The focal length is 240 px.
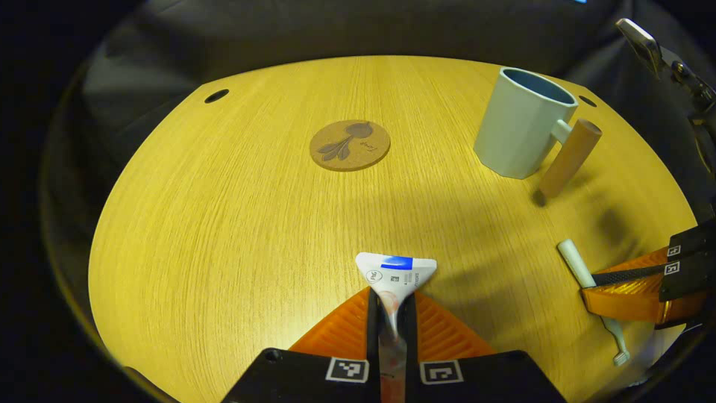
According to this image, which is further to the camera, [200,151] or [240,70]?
[240,70]

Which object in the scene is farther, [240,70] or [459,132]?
[240,70]

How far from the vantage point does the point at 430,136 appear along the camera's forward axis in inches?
9.61

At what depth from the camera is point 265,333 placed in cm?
13.4

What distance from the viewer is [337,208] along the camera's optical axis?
194mm

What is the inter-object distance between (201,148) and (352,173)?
222 millimetres

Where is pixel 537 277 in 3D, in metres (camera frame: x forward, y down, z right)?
(0.137, 0.069, 0.135)

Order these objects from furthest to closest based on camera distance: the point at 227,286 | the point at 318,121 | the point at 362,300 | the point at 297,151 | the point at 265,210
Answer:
1. the point at 318,121
2. the point at 297,151
3. the point at 265,210
4. the point at 227,286
5. the point at 362,300

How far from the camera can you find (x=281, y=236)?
18.2cm

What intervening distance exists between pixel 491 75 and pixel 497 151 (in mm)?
335

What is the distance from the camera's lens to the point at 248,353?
0.123m

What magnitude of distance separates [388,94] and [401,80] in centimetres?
6.4

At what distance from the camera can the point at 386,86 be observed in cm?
32.8

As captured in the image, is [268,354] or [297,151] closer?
[268,354]

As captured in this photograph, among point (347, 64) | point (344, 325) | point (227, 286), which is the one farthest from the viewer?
point (347, 64)

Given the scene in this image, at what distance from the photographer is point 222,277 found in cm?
16.0

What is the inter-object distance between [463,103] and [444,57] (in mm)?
268

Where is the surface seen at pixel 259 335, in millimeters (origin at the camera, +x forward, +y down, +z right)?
(133, 104, -73)

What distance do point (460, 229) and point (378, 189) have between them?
0.256ft

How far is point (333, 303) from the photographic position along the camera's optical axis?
14.7 cm

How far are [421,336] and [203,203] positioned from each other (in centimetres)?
23.0

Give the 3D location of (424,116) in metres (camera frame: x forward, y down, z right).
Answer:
(0.270, -0.121, 0.080)

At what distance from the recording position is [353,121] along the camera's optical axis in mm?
266
